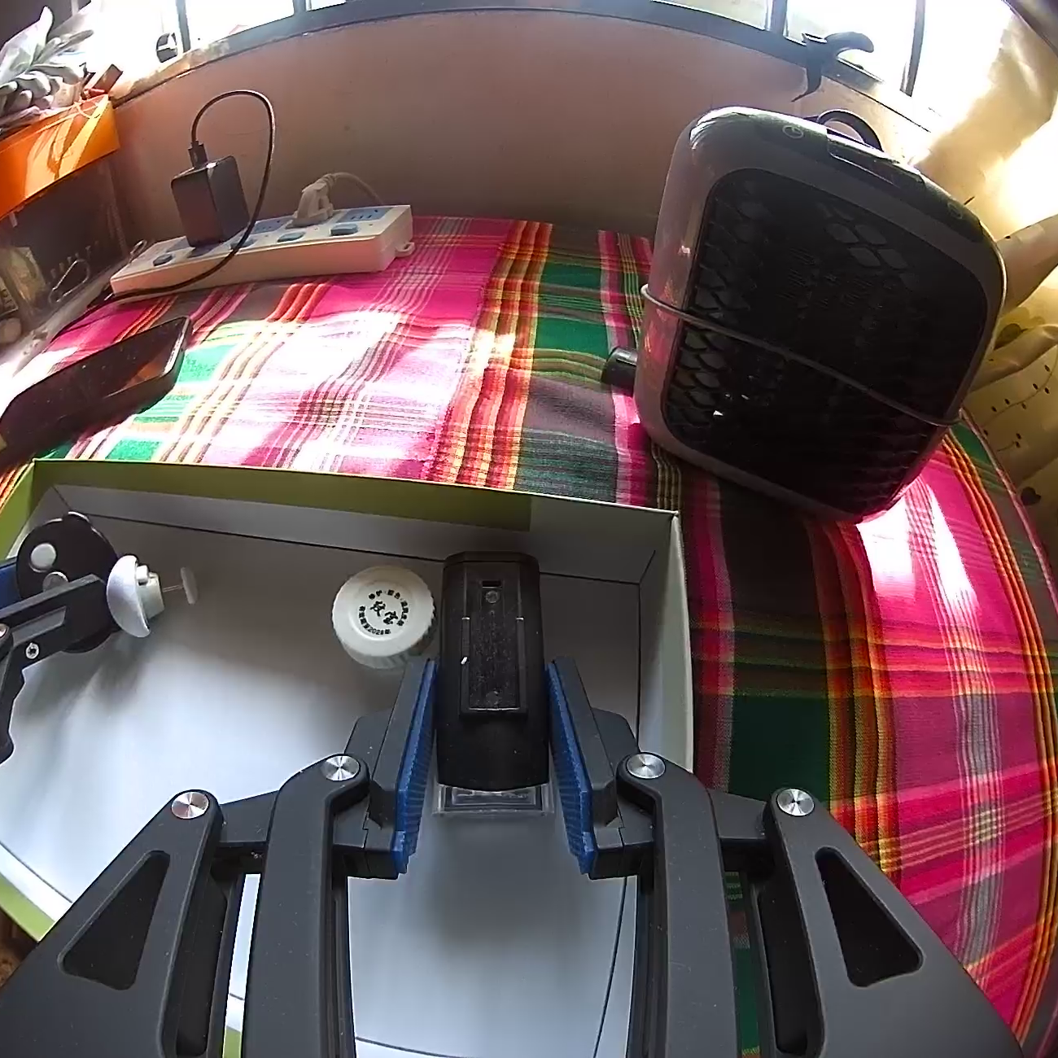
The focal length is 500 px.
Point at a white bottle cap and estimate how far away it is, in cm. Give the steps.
Position in the image: (384, 614)
Edges: (331, 618), (434, 618)
Apparent size = 434 - 331 = 103 px
Actual size ~ 2.6 cm
Distance = focal length * actual size / apparent size = 500 * 2.6 / 103 = 12.6 cm
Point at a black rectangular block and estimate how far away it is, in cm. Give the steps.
Position in the image: (489, 651)
Edges: (438, 674), (544, 669)
Apparent size = sqrt((544 - 438)**2 + (674 - 669)**2) = 106 px
Actual size ~ 2.4 cm
Distance = focal length * actual size / apparent size = 500 * 2.4 / 106 = 11.3 cm
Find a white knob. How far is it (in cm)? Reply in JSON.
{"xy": [134, 597], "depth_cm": 12.2}
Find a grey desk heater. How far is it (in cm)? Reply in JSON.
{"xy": [814, 326], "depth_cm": 11.0}
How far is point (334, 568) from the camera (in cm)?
15.1
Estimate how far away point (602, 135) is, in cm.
30.0
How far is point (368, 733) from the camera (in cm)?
8.8
